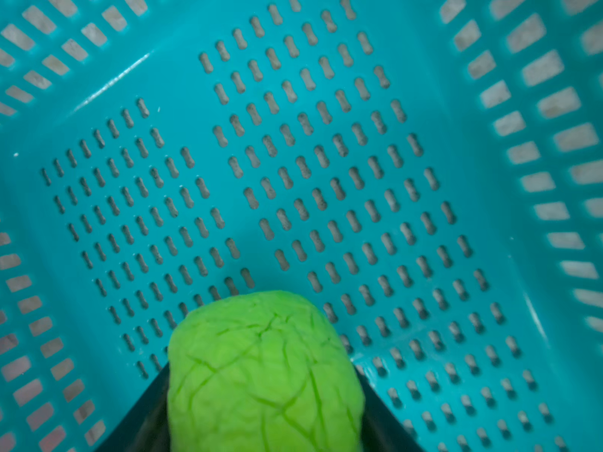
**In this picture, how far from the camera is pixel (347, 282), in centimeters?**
12.0 cm

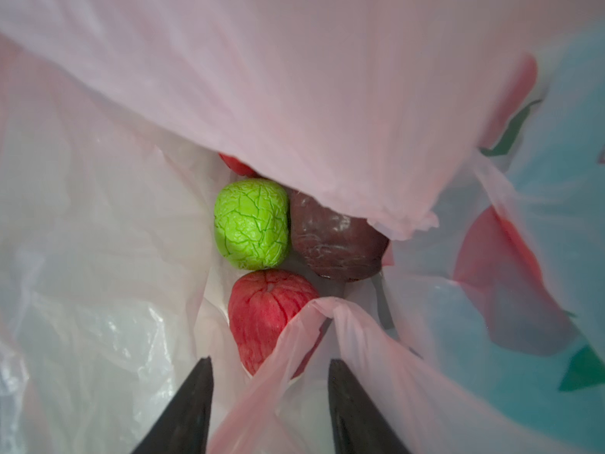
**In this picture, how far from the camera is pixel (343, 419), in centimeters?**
7.9 cm

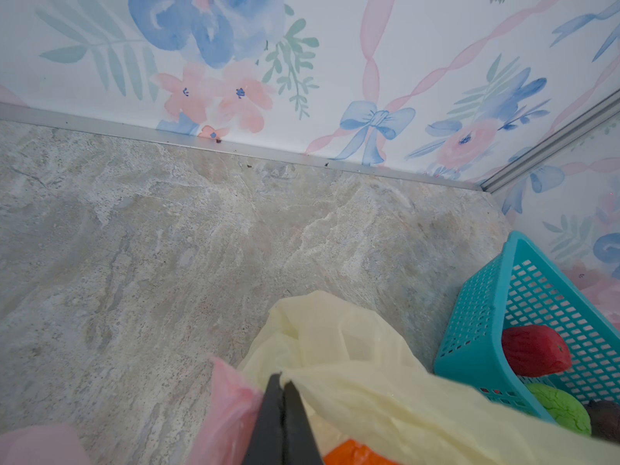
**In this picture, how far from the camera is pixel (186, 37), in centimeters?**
26.0 cm

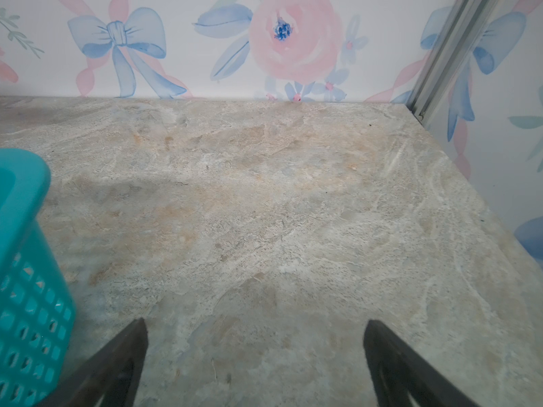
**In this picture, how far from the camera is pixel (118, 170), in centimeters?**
26.2 cm

